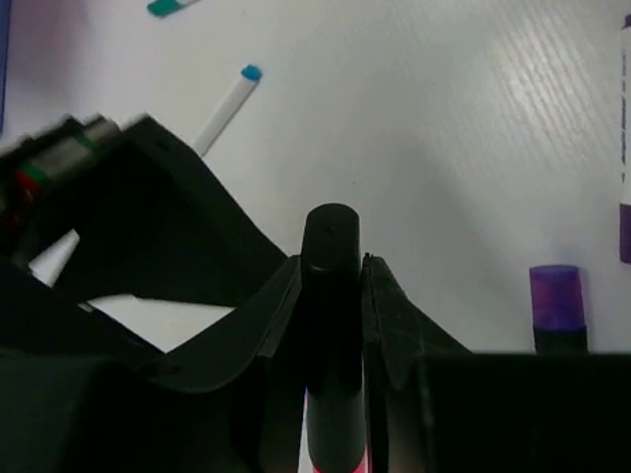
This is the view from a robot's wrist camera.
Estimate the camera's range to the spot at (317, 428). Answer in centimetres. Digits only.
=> 14.1
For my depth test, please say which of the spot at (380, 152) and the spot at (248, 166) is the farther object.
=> spot at (248, 166)
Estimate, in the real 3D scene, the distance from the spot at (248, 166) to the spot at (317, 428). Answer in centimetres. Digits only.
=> 27.7
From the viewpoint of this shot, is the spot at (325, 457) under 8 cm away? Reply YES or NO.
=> NO
